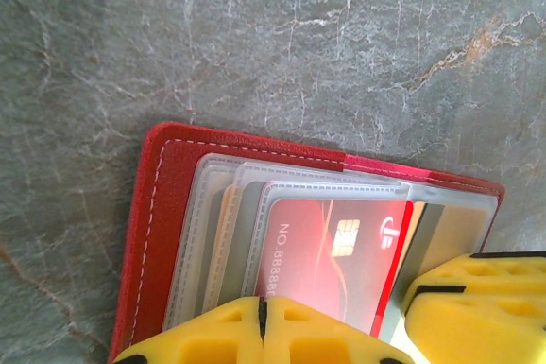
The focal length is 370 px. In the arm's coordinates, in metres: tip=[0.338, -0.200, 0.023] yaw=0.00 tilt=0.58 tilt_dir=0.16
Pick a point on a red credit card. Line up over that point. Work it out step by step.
Red credit card: pixel (323, 244)
Going straight down, the gripper lands at: (236, 289)
Gap right in the image ≈ 0.022 m
Gap up in the image ≈ 0.012 m
Image right, in the arm's axes = (cos(yaw), sin(yaw)) = (cos(0.00), sin(0.00)) = (1.000, 0.000)
Image up, in the arm's axes = (-sin(yaw), cos(yaw)) = (0.000, 1.000)
Move = gap right × image right + gap up × image up = 0.022 × (1.000, 0.000) + 0.012 × (0.000, 1.000) = (0.022, 0.012) m
Target = tip + move = (0.338, -0.200) + (0.022, 0.012) = (0.360, -0.188) m
Distance to move = √(0.022² + 0.012²) = 0.025 m
Lined up before the move (within 0.02 m)? 0.025 ≥ 0.02, so no
